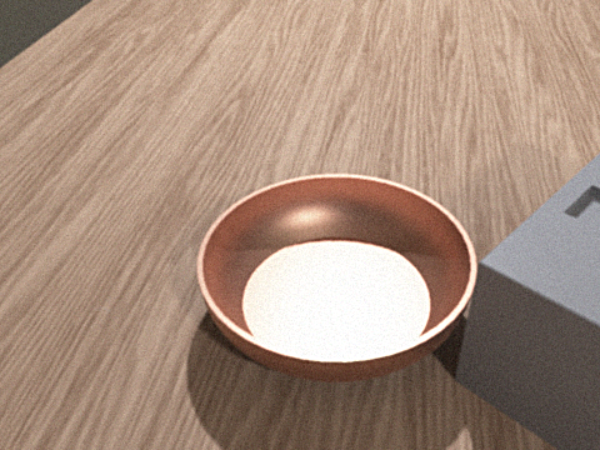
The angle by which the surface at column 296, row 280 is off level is 0°.
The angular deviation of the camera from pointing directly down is 51°.
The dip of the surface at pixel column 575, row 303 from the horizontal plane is 1°.
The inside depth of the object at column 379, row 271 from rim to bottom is 3 cm.
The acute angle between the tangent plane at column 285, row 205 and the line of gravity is 18°.
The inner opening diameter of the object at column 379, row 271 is 12 cm.
